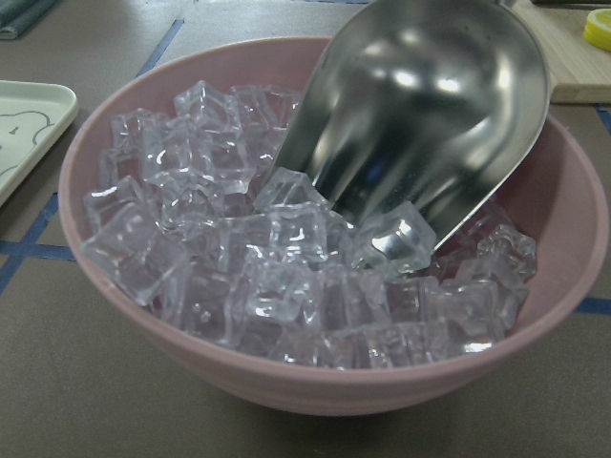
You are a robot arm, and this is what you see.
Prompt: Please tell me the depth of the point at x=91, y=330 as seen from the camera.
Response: 22.8 cm

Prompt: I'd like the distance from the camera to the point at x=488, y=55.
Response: 19.0 cm

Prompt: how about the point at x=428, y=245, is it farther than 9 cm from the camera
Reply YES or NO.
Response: YES

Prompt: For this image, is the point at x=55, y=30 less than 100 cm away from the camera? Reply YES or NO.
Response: YES

